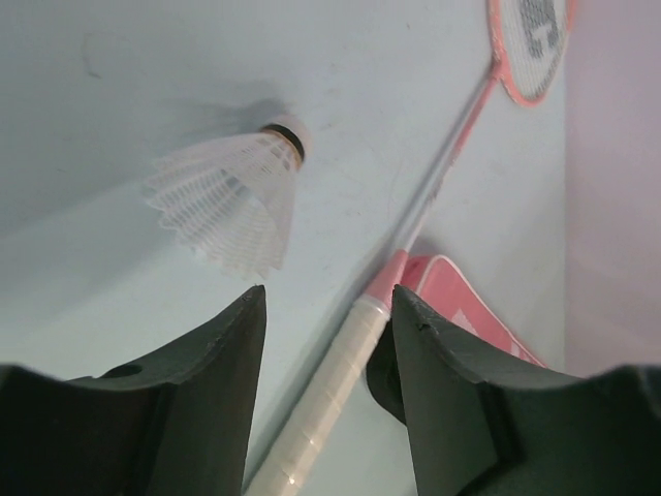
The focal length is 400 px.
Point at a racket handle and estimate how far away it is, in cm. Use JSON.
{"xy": [283, 472], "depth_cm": 22.3}
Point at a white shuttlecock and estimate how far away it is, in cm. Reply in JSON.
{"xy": [223, 190], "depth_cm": 19.4}
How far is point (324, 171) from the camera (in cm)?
24.0
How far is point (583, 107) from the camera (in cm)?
52.7
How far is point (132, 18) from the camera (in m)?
0.16
